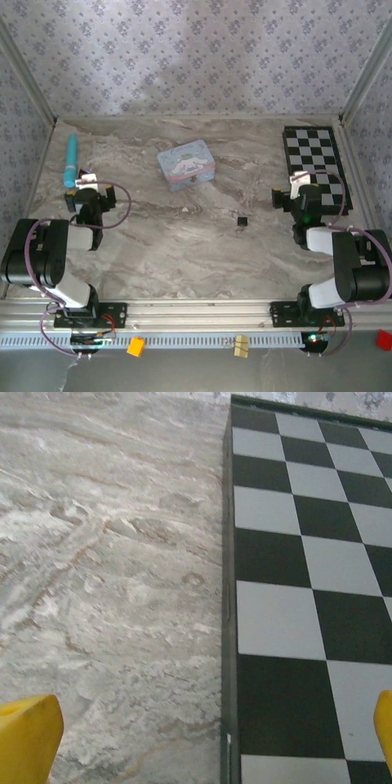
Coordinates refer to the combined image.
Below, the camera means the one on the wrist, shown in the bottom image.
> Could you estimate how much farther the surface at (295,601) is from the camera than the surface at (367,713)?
3.1 cm.
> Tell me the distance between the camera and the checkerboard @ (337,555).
17.9 cm.
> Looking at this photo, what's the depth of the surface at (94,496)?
24.8 cm.
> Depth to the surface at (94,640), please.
17.7 cm.
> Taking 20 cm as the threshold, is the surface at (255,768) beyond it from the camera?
Nope.
